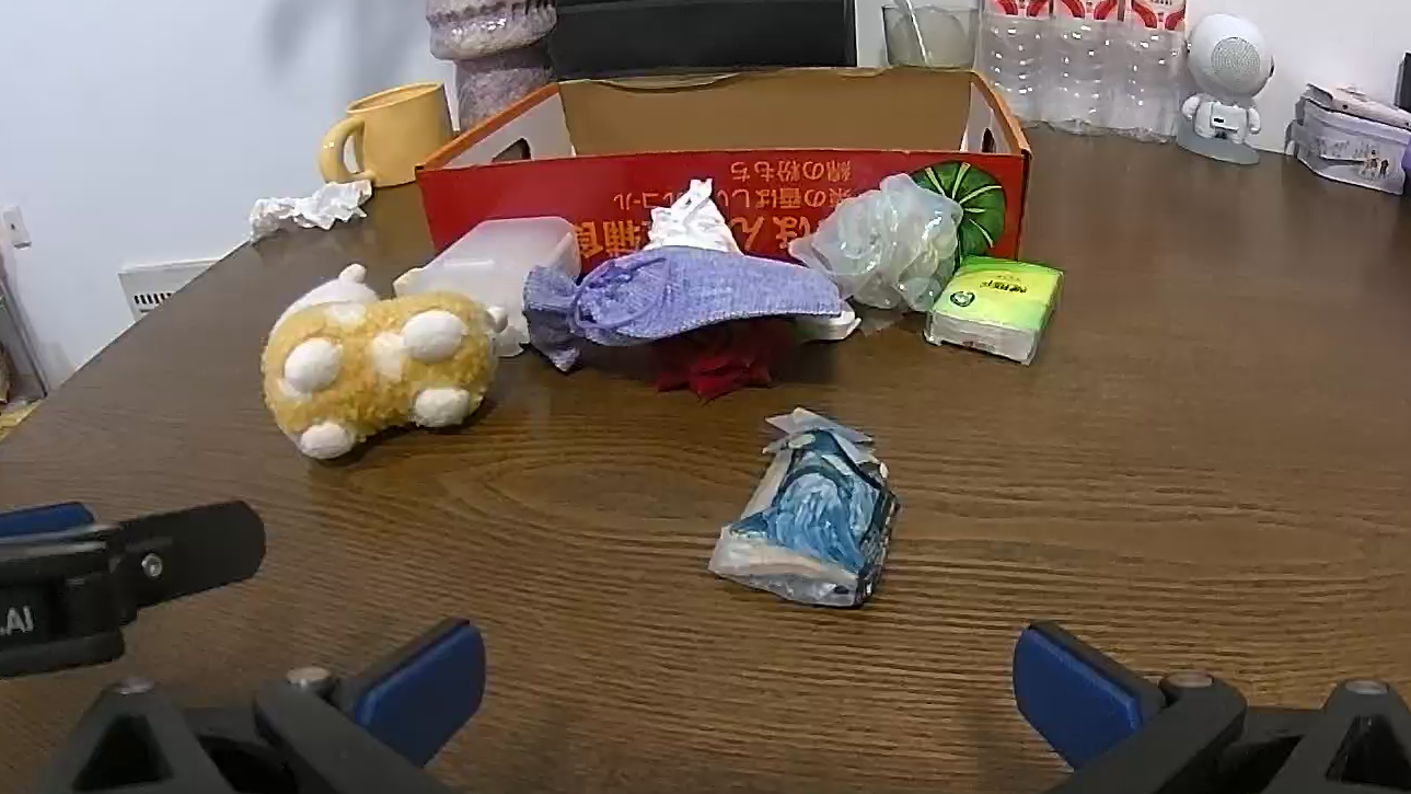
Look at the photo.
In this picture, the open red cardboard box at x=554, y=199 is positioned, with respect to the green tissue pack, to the left.
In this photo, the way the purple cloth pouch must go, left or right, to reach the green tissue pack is right.
